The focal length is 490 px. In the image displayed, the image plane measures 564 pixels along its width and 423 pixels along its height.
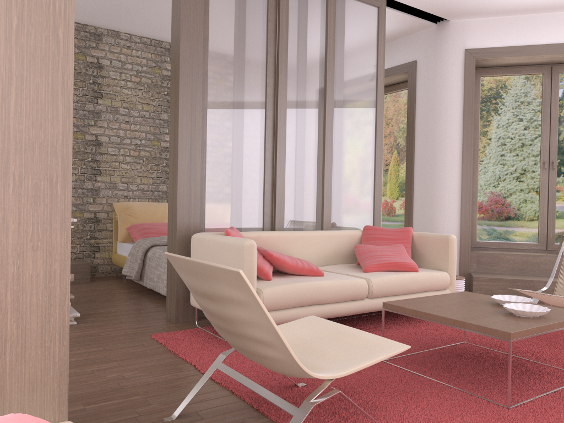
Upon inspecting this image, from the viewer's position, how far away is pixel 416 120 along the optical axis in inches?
246

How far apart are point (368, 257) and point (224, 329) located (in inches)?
98.1

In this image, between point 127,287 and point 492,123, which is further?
point 492,123

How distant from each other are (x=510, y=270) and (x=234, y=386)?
167 inches

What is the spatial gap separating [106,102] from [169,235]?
10.2 ft

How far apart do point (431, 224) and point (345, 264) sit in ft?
6.15

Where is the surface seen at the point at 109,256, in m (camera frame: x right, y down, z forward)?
(-2.28, 0.59, 6.45)

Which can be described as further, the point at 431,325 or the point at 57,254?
the point at 431,325

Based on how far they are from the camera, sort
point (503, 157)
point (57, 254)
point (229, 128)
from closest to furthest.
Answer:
point (57, 254), point (229, 128), point (503, 157)

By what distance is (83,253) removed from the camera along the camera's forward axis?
6269 mm

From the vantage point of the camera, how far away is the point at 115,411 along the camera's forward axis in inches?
89.8

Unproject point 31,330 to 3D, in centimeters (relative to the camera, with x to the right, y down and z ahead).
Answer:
(-49, 23, 95)

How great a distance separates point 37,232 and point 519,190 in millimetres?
6079

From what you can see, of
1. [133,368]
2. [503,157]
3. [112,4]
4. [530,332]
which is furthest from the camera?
[503,157]

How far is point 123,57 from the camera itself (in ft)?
21.3

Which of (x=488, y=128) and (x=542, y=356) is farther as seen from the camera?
(x=488, y=128)

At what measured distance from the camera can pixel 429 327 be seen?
3958mm

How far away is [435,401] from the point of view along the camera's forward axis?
2.44 meters

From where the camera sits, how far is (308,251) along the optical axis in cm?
442

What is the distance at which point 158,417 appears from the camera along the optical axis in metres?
2.23

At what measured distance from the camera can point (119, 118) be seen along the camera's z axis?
21.3 ft

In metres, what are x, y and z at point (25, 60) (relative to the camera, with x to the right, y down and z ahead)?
(-0.49, -0.29, 0.93)

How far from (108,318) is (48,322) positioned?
3.38 meters
